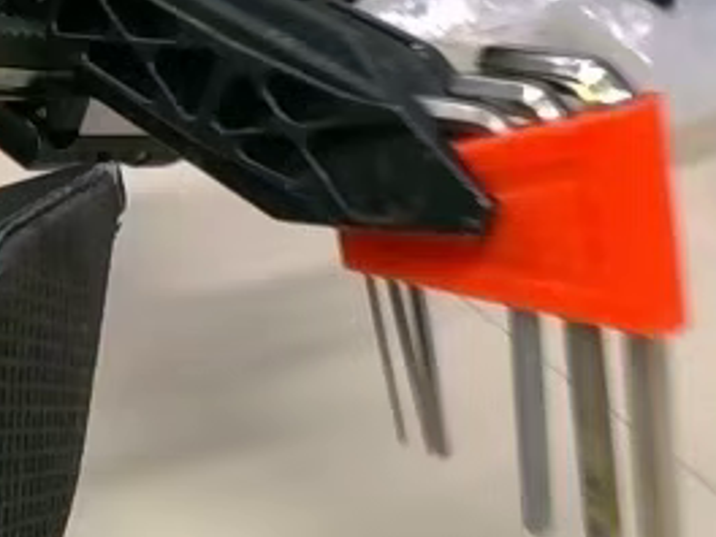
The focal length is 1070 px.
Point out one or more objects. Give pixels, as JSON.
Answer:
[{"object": "loose hex key", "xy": [386, 362]}]

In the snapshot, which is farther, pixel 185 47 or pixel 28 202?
pixel 185 47

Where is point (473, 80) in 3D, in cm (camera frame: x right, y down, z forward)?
(1.4, -2.3, 13.2)

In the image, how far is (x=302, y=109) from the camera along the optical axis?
0.449ft

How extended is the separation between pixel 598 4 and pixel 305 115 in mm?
546

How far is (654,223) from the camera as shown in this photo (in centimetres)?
11.8

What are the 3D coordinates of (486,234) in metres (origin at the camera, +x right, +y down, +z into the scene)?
(0.015, -0.004, 0.126)

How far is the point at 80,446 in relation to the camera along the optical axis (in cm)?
9.1

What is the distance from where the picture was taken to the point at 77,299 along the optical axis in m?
0.090

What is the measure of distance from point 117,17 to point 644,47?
1.749ft

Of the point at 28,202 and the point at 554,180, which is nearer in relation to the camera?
the point at 28,202

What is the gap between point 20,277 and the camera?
7.7cm

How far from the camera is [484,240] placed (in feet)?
0.416

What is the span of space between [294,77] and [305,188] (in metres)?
0.014

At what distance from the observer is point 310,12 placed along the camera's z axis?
14.4cm

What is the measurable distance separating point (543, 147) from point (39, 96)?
0.263ft

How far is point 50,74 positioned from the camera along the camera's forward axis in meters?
0.157
